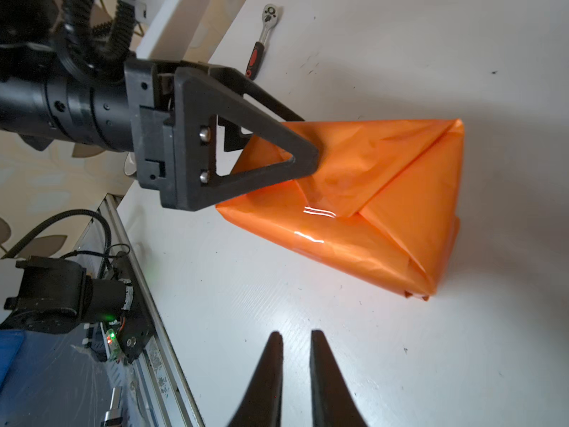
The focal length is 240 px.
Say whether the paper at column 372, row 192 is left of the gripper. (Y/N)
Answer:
N.
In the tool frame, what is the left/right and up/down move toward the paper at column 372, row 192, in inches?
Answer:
1.5 inches right and 1.6 inches up.
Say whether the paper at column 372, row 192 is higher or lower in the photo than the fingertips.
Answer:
Higher.
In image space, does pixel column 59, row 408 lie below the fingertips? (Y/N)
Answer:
Y.
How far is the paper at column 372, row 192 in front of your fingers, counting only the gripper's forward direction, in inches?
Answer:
1.9 inches.
